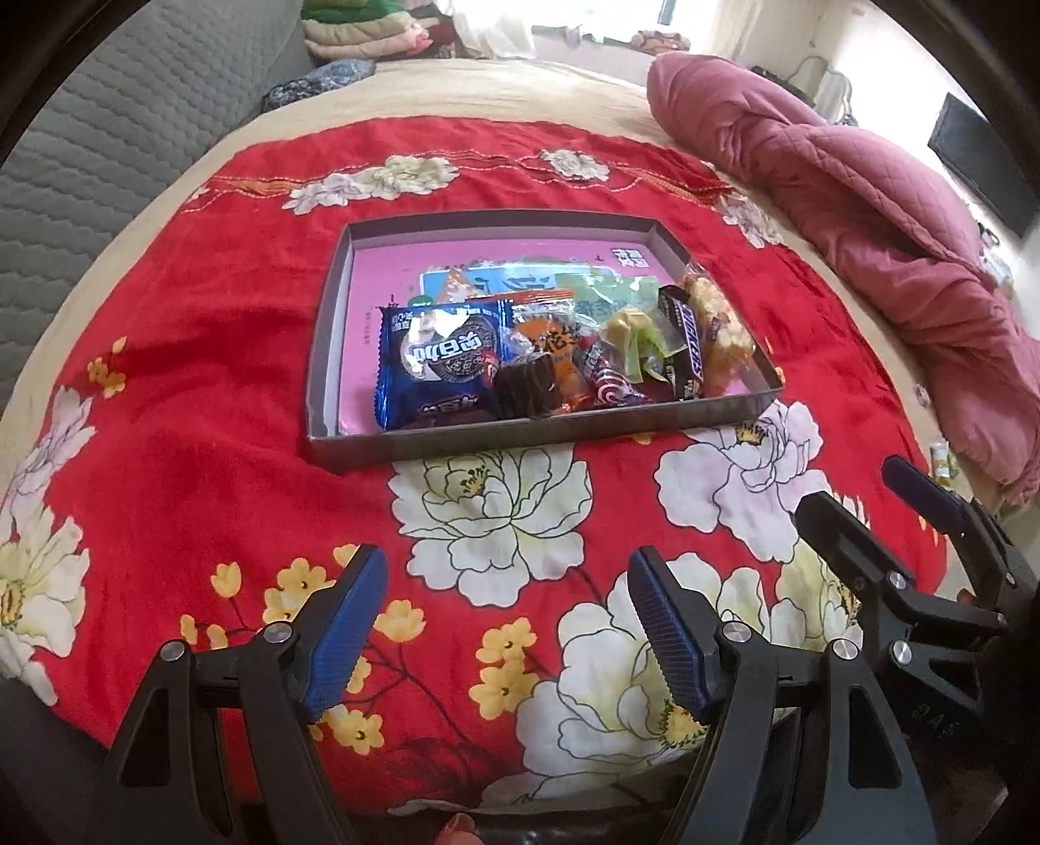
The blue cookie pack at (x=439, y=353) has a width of 60mm.
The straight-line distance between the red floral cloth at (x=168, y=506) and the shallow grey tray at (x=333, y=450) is 118mm.
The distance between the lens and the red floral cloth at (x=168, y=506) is 168mm.
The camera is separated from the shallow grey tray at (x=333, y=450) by 186mm.
